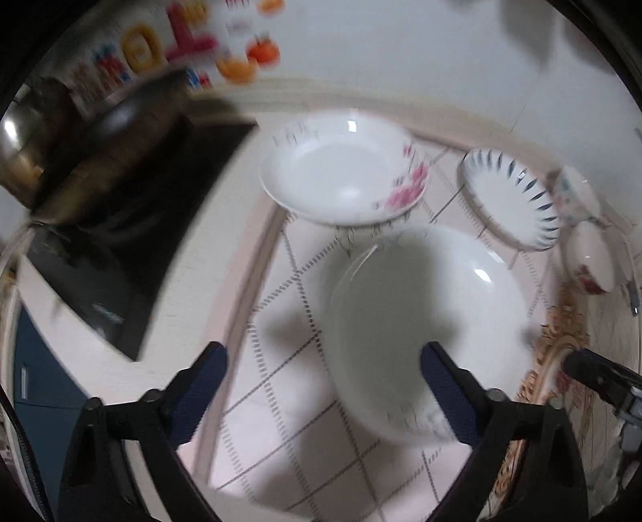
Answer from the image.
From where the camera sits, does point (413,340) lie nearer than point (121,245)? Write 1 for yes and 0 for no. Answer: 1
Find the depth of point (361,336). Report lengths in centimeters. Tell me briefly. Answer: I'd say 21.3 cm.
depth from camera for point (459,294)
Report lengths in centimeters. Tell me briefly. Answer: 22.6 cm or so.
